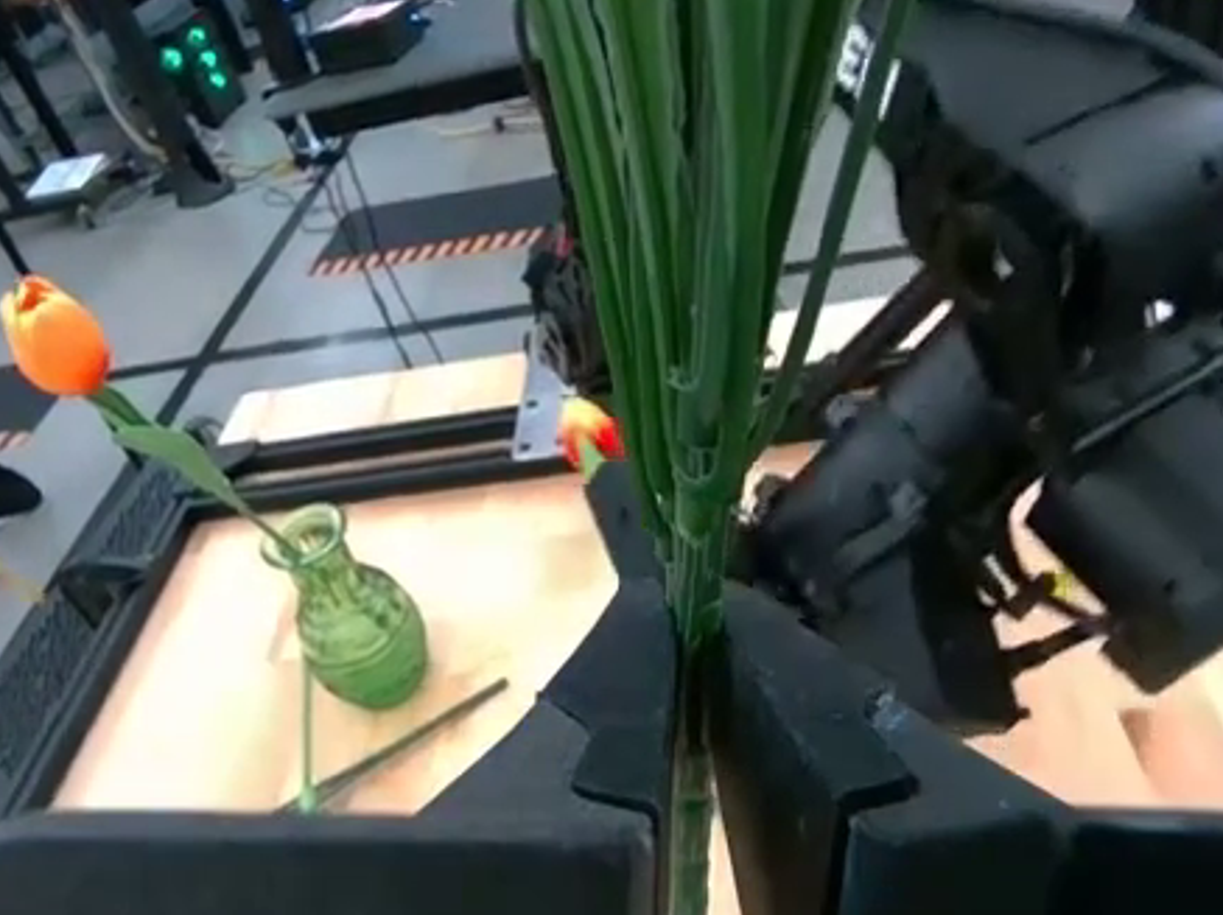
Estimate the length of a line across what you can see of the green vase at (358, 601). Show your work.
Real span ≈ 6.2 cm
Edges: (298, 632), (395, 584)
Span in the image = √((395 - 298)² + (632 - 584)²) = 108 px
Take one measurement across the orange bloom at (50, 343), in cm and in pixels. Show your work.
Real span ≈ 3.3 cm
Edges: (22, 371), (86, 308)
Span in the image = √((86 - 22)² + (371 - 308)²) = 90 px
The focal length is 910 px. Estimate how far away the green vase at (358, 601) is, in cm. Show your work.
Depth = focal length × real span / span in the image = 910 × 6.2 / 108 = 52.2 cm
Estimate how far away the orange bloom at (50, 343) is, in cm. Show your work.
Depth = focal length × real span / span in the image = 910 × 3.3 / 90 = 33.4 cm
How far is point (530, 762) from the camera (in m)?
0.07
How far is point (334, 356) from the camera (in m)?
2.65
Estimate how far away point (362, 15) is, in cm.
114.4
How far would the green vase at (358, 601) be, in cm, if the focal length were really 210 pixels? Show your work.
Depth = focal length × real span / span in the image = 210 × 6.2 / 108 = 12.1 cm
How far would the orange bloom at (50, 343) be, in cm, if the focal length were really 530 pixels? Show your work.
Depth = focal length × real span / span in the image = 530 × 3.3 / 90 = 19.4 cm
